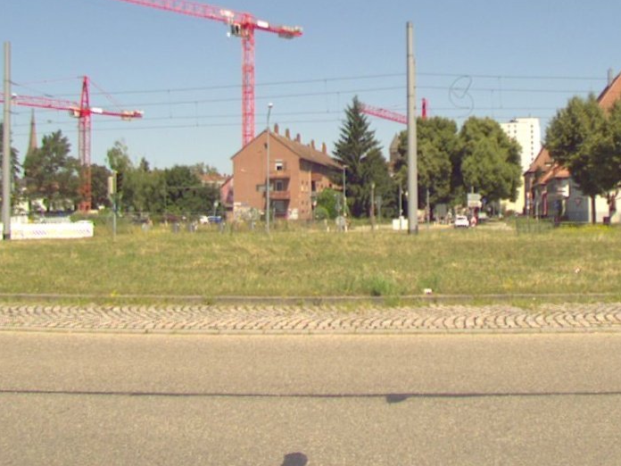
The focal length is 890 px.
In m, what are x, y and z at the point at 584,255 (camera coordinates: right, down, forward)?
(5.86, 0.47, 18.94)

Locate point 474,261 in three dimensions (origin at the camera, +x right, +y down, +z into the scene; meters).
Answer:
(3.25, 0.53, 17.66)

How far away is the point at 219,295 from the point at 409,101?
983 inches

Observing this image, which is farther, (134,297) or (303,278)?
(303,278)

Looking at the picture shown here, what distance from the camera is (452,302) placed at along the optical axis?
11.6m

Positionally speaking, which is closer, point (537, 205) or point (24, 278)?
point (24, 278)

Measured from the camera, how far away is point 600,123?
225 feet

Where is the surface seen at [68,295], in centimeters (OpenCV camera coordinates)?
(-339, 84, 1261)

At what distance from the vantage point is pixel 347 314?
1097 cm

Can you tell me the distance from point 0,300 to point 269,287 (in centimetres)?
378

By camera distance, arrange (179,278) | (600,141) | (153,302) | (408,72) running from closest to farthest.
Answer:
(153,302) → (179,278) → (408,72) → (600,141)

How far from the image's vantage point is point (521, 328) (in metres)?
9.77

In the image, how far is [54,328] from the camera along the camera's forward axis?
1041 cm

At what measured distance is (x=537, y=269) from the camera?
15.8 meters

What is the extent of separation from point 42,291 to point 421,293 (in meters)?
5.48

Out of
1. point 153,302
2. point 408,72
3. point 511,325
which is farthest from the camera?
point 408,72

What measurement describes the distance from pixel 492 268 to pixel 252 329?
7279 millimetres

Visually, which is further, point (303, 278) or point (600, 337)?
point (303, 278)

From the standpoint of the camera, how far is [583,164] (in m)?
77.3

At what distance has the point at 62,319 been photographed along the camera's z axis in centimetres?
1098

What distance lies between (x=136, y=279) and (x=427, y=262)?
19.6 ft

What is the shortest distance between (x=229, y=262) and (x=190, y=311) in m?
6.45

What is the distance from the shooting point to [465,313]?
1063cm
